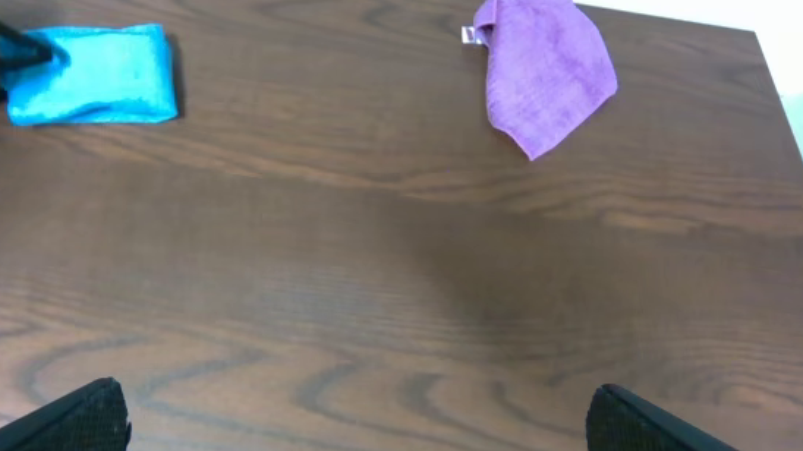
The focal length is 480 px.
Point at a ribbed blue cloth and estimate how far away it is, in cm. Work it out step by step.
Pixel: (103, 82)
Edge pixels: (88, 27), (90, 121)
Span in pixels = √((90 − 88)² + (121 − 27)²) = 94 px
Actual span ≈ 10.3 cm
Distance from the camera = focal length × actual span ÷ span in pixels = 480 × 10.3 ÷ 94 = 52.6 cm
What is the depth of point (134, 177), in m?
0.479
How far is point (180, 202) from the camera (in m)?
0.473
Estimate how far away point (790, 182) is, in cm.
56.0
